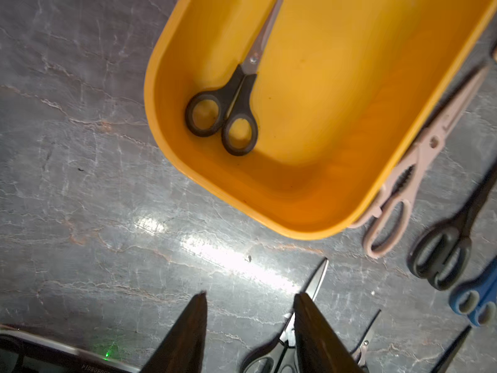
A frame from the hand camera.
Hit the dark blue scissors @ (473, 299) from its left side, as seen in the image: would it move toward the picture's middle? no
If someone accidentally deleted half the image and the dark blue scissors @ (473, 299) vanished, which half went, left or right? right
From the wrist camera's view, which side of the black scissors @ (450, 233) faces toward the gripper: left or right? left
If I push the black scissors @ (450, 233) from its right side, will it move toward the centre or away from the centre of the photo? toward the centre
